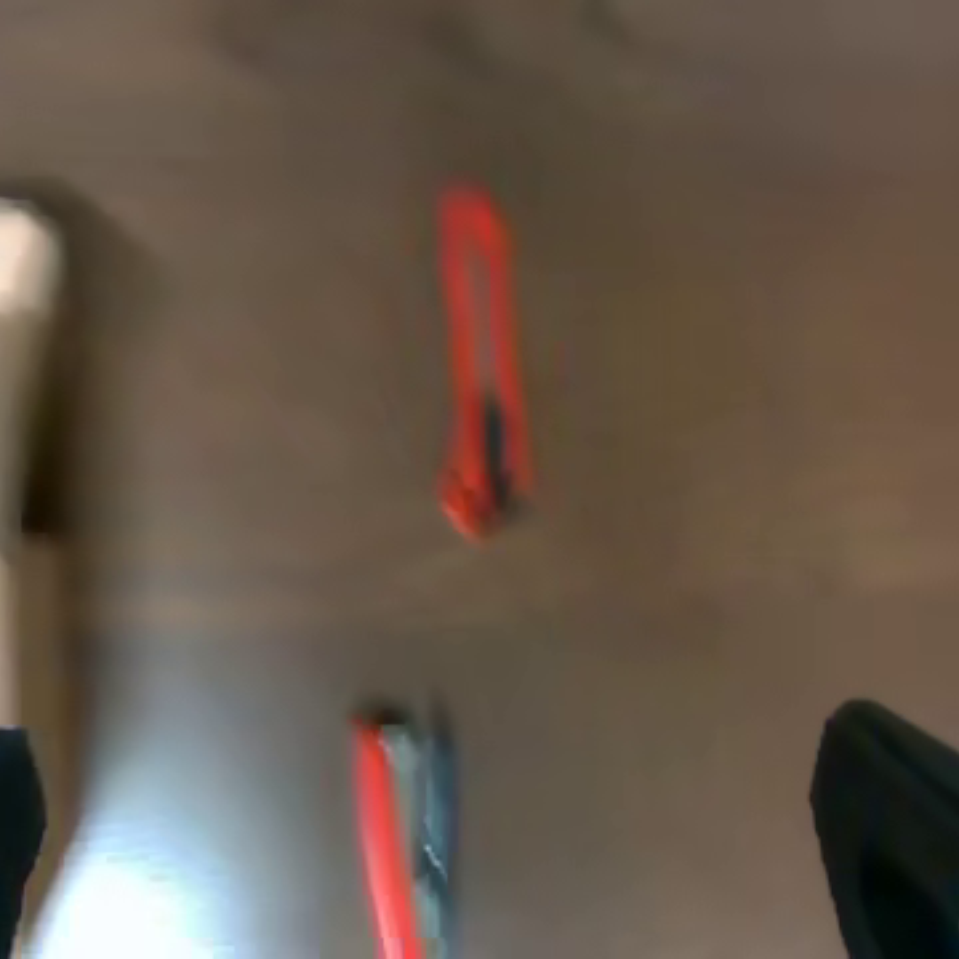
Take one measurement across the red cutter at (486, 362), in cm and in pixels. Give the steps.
Real size ~ 15.4 cm
Opposite edges: (486, 195), (486, 534)
Apparent size = 534 - 195 = 339 px
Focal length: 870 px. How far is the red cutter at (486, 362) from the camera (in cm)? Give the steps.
Distance = focal length * real size / apparent size = 870 * 15.4 / 339 = 39.5 cm
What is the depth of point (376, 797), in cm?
36.4
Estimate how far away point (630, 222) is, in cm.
40.7
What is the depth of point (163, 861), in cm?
36.0
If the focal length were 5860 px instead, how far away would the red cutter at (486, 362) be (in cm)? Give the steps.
Distance = focal length * real size / apparent size = 5860 * 15.4 / 339 = 266.2 cm
